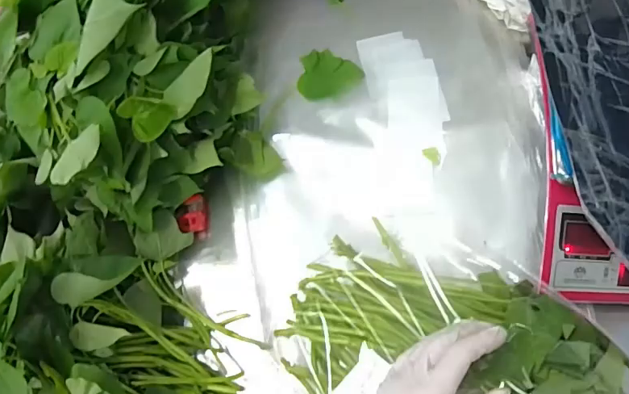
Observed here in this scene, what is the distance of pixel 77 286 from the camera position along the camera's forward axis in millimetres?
392

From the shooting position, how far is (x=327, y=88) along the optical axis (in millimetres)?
541

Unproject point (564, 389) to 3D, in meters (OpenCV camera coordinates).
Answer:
(0.164, 0.128, 0.281)

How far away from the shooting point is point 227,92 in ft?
1.69

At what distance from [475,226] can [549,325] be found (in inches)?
5.56

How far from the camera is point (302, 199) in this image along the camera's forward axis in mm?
490

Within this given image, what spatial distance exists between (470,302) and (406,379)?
0.353 ft

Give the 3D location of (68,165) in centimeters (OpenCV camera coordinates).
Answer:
(-20.6, -3.1, 37.5)

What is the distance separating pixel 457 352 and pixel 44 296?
350mm

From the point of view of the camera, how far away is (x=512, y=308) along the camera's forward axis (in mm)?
350

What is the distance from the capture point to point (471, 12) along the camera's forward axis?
551 mm

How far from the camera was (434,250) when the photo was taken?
1.438 ft

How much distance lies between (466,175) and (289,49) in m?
0.26

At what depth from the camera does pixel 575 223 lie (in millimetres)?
379

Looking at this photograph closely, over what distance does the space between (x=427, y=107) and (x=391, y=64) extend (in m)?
0.07

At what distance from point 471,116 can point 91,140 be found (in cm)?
36.2

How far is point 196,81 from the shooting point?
44.1cm

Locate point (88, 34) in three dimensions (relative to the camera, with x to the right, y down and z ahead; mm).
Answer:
(-201, -143, 383)
